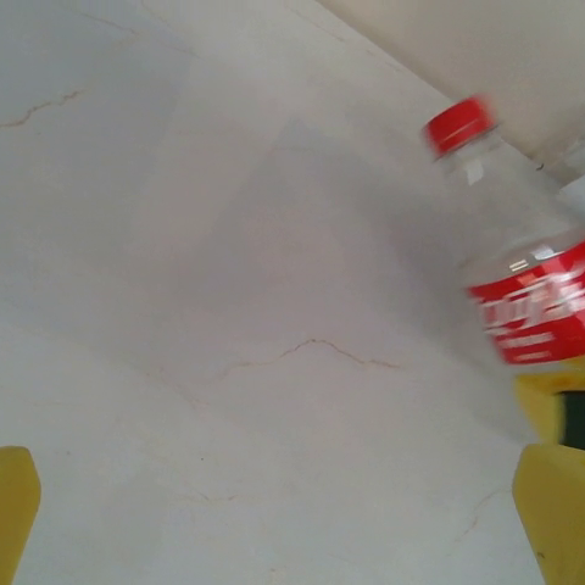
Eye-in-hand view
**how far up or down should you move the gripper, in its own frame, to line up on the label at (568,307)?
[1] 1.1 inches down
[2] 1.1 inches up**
[1] 1.1 inches down

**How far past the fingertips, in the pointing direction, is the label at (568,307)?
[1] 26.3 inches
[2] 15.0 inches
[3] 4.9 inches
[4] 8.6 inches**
[3] 4.9 inches

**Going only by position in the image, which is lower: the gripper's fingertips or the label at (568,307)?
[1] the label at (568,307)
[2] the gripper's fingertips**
[2] the gripper's fingertips

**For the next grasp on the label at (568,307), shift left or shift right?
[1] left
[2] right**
[2] right

